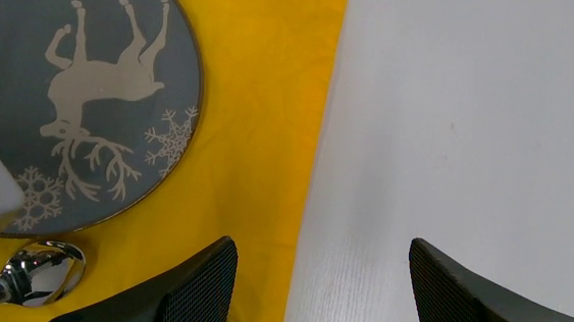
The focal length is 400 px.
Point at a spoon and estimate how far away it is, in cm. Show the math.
Pixel: (44, 270)
Opposite edges: (42, 240), (42, 304)
Apparent size = 304 - 240 = 64 px
Actual size ≈ 4.1 cm
Depth = focal length · actual size / apparent size = 400 · 4.1 / 64 = 25.6 cm
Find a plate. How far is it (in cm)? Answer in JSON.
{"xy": [100, 66], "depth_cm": 27.9}
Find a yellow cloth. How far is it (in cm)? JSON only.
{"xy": [266, 13], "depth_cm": 30.4}
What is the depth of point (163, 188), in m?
0.281
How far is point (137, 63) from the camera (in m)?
0.282
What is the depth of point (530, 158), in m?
0.347
